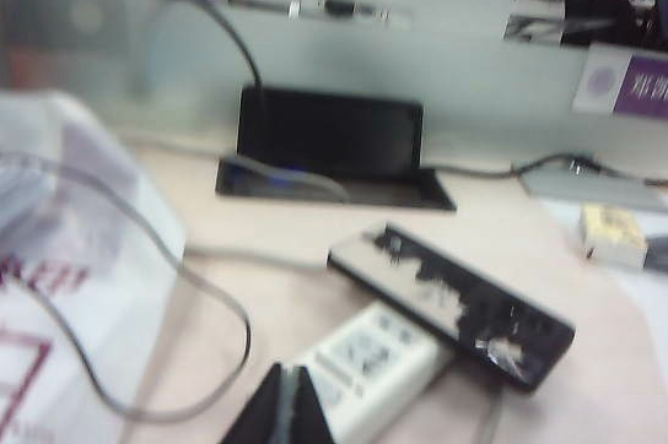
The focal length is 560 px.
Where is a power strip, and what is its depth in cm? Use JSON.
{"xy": [377, 361], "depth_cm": 34.2}
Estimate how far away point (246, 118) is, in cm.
66.8
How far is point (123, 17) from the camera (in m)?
0.632
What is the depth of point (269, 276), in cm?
46.3
